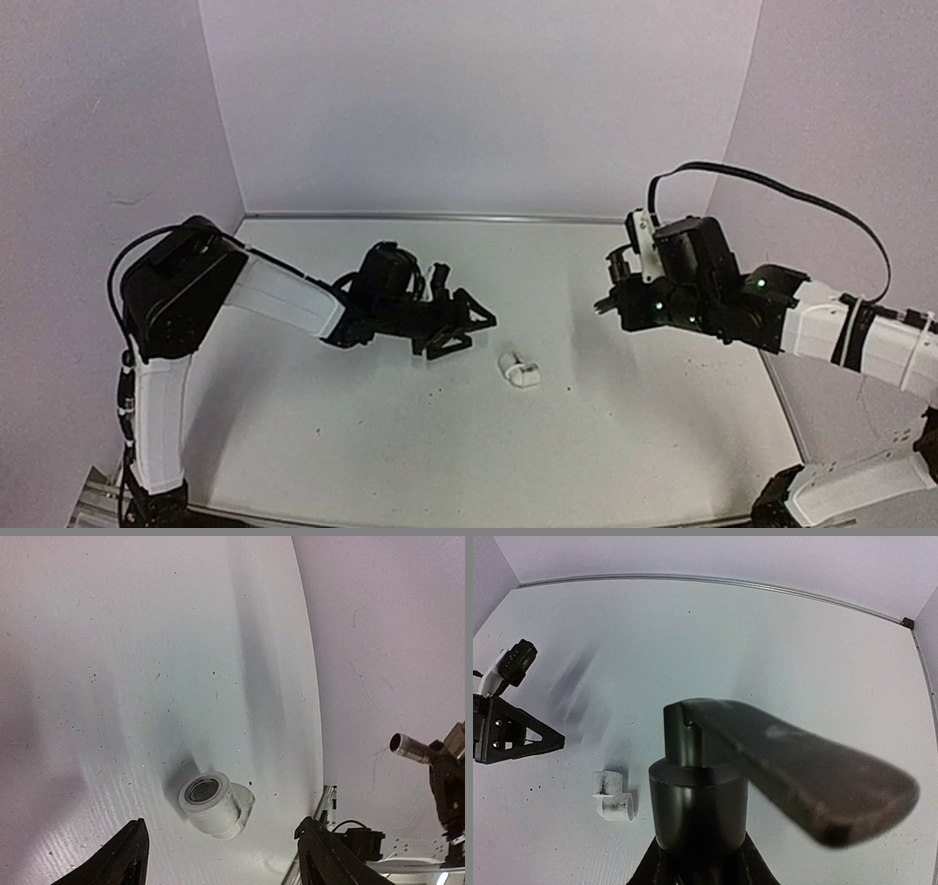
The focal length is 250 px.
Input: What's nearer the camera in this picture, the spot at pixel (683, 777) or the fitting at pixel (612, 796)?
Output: That would be the spot at pixel (683, 777).
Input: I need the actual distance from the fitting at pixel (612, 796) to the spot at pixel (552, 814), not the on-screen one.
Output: Best guess: 10.4 centimetres.
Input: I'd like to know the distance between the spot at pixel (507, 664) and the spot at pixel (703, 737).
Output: approx 27.3 centimetres
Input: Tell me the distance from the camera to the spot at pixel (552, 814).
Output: It's 28.4 centimetres away.
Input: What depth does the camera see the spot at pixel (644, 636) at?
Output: Somewhere near 41.1 centimetres.
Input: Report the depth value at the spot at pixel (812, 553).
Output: 38.7 centimetres from the camera.
